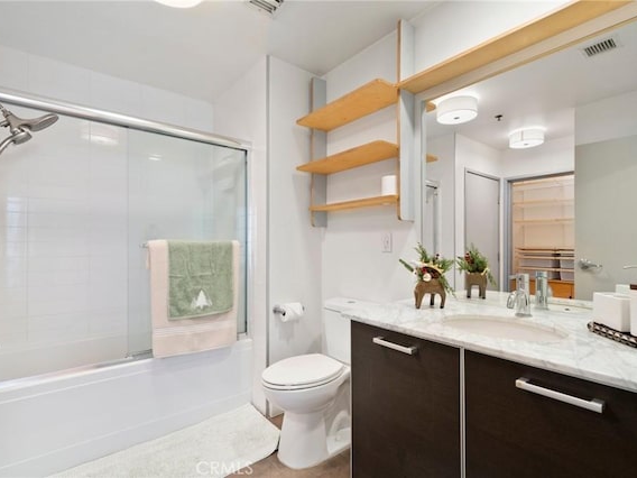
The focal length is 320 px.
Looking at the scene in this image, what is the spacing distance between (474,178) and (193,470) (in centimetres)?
198

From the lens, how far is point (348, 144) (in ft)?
7.15

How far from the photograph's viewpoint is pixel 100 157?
238cm

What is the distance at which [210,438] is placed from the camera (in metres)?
1.80

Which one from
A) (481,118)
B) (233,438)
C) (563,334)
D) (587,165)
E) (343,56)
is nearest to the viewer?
(563,334)

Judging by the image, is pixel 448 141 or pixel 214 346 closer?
pixel 448 141

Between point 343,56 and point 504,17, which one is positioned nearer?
point 504,17

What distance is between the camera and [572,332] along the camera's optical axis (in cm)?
102

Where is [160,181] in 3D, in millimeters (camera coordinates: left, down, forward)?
(1141, -419, 2320)

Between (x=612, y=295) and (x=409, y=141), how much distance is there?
1097mm

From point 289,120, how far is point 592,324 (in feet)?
6.50

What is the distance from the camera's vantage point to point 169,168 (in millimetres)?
2301

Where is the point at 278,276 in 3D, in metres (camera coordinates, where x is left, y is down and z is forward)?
(0.27, 0.25, 2.14)

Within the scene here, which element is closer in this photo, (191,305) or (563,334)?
(563,334)

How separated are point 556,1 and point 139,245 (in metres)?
2.55

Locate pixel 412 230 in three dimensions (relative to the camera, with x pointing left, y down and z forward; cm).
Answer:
(-53, -5, 176)

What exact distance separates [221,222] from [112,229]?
2.95ft

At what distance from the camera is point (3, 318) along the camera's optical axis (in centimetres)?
205

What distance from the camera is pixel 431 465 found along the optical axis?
105 cm

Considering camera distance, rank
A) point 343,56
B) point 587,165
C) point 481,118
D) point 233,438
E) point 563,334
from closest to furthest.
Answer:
point 563,334 → point 587,165 → point 481,118 → point 233,438 → point 343,56

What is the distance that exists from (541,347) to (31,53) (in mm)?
3254

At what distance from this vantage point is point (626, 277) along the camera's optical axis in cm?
112

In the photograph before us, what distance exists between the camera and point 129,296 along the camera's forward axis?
2.27 meters
